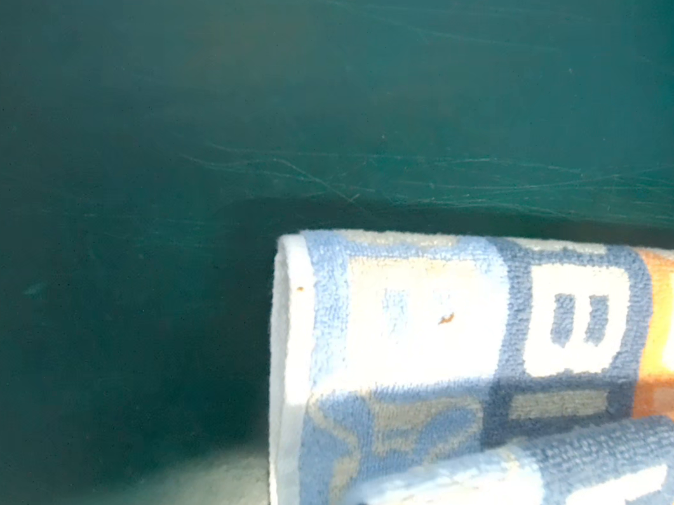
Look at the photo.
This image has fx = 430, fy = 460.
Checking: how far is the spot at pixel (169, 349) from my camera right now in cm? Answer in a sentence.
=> Looking through the camera, the spot at pixel (169, 349) is about 12 cm away.
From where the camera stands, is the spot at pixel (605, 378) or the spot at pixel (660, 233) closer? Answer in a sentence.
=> Of the spot at pixel (605, 378) and the spot at pixel (660, 233), nearest the camera position is the spot at pixel (605, 378).
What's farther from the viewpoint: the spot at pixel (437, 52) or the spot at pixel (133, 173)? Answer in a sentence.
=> Out of the spot at pixel (437, 52) and the spot at pixel (133, 173), the one further from the camera is the spot at pixel (437, 52).
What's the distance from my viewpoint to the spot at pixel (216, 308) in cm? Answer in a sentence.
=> Measured from the camera, the spot at pixel (216, 308) is 13 cm away.
